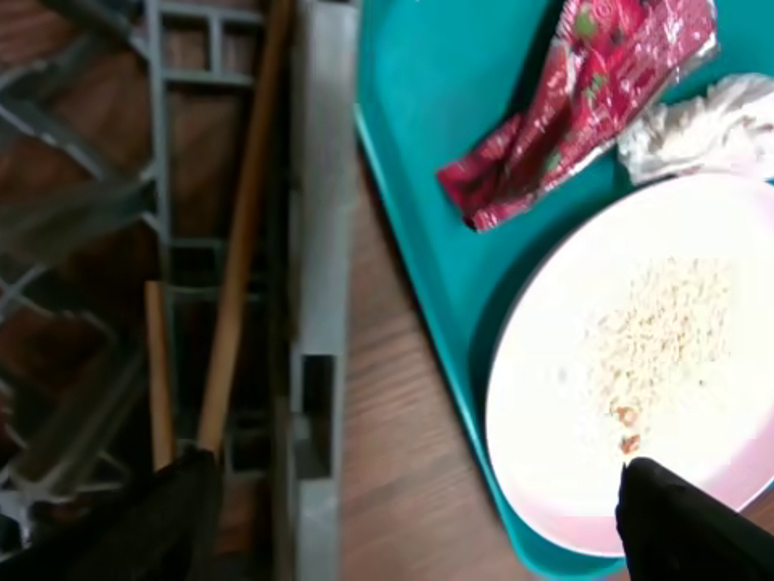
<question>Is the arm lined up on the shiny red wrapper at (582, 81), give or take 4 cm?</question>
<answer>no</answer>
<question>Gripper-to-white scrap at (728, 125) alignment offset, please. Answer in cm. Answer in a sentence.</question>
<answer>Lining the jaws up with the white scrap at (728, 125) requires a translation of 11.6 cm right and 4.3 cm up.</answer>
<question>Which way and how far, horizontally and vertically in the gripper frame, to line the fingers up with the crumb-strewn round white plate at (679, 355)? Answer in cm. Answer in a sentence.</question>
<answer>The sideways and vertical offset from the gripper's axis to the crumb-strewn round white plate at (679, 355) is 12.3 cm right and 6.4 cm down.</answer>
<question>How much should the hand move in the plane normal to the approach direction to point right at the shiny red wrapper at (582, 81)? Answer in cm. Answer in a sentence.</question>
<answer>The in-plane displacement from the gripper axis to the shiny red wrapper at (582, 81) amounts to 5.6 cm right and 5.8 cm up.</answer>
